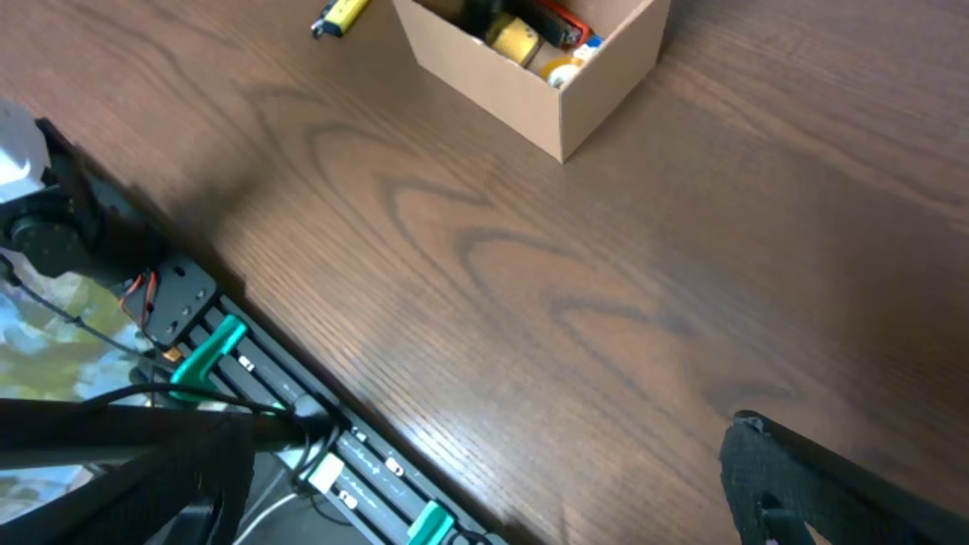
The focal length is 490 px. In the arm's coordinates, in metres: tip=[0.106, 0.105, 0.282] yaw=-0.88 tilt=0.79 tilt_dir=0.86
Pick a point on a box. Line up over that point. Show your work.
Box: at (553, 114)
Spot straight below the gripper: (548, 449)
Offset right in the image: about 0.017 m
Offset up in the image: about 0.248 m
Image right, in the arm's axes = (cos(yaw), sin(yaw)) = (cos(-0.88), sin(-0.88)) = (0.637, -0.771)
Image up, in the arm's axes = (-sin(yaw), cos(yaw)) = (0.771, 0.637)
Move = offset right * image right + offset up * image up = 0.017 * (0.637, -0.771) + 0.248 * (0.771, 0.637) = (0.202, 0.145) m
New position = tip + move = (0.106, 0.105) + (0.202, 0.145) = (0.308, 0.250) m
Distance to move = sqrt(0.202^2 + 0.145^2) = 0.249 m
Lined up before the move (within 0.02 m)? 0.249 >= 0.02, so no
